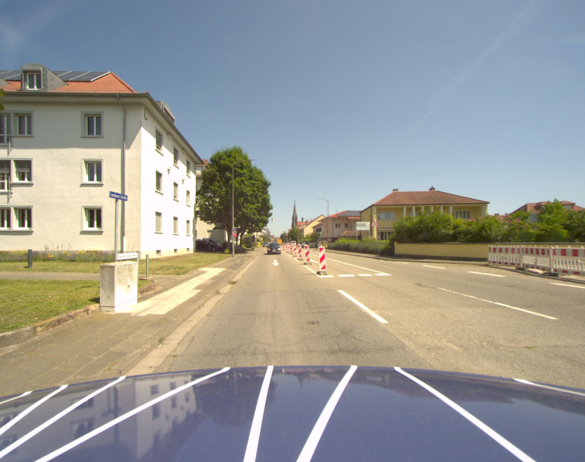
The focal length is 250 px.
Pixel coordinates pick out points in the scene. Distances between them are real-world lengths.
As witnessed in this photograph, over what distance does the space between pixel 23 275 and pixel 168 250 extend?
10.1 m

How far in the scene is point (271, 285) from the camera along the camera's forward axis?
8.96m

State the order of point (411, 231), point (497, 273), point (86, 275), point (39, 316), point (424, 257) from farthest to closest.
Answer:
1. point (411, 231)
2. point (424, 257)
3. point (497, 273)
4. point (86, 275)
5. point (39, 316)

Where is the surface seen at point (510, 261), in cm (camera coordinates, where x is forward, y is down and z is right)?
(1277, 150, 1029)

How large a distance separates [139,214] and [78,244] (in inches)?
170

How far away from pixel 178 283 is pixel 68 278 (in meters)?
4.67

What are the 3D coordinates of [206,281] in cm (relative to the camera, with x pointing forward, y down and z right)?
(958, 204, -351)

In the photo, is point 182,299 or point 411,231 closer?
point 182,299

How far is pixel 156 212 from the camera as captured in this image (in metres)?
17.1

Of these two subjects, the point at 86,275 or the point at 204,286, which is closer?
the point at 204,286

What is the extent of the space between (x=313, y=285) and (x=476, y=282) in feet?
19.0

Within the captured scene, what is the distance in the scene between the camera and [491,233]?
625 inches

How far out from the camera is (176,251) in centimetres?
2112

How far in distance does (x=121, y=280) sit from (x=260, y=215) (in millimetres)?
28111

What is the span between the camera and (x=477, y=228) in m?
16.4

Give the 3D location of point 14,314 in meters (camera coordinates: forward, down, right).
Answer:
(4.04, 1.54, -5.17)

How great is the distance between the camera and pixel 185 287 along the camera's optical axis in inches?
325

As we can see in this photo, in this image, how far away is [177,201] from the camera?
68.8 feet

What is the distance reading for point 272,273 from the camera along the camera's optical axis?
12197mm

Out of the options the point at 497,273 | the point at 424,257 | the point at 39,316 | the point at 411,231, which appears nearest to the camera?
the point at 39,316

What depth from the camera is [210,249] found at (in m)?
30.8

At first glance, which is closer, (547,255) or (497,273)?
(547,255)

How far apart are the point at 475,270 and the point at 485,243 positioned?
203 inches
